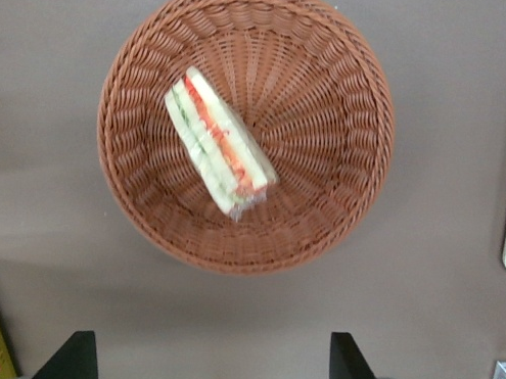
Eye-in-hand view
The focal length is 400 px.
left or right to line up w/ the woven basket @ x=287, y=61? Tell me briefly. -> Right.
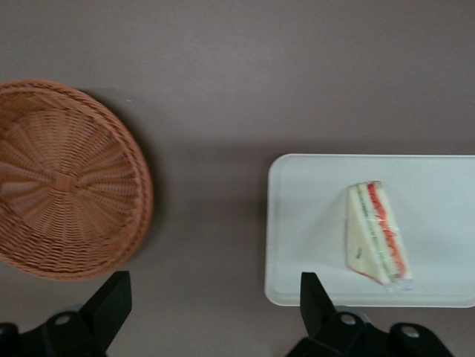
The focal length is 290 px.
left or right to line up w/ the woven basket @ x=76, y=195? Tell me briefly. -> Left.
